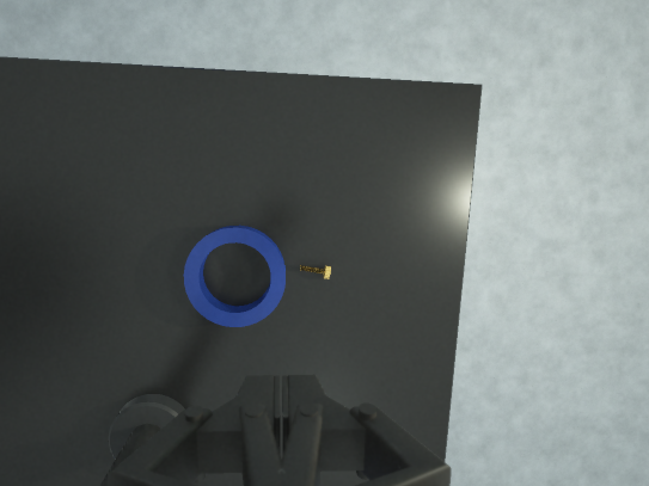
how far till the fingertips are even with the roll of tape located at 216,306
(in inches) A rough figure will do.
11
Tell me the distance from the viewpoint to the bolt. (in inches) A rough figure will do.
17
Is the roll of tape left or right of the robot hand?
left
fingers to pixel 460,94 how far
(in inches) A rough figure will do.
16
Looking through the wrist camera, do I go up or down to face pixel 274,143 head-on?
up
